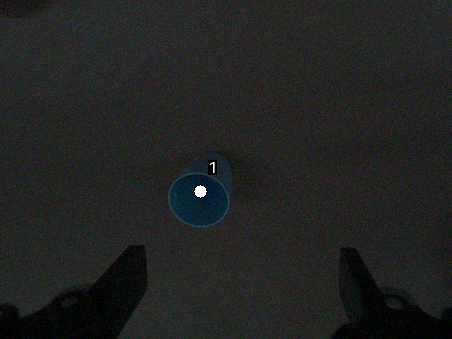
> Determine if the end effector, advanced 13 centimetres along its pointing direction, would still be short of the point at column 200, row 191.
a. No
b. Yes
b
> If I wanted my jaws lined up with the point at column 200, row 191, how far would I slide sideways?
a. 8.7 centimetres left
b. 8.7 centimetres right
a
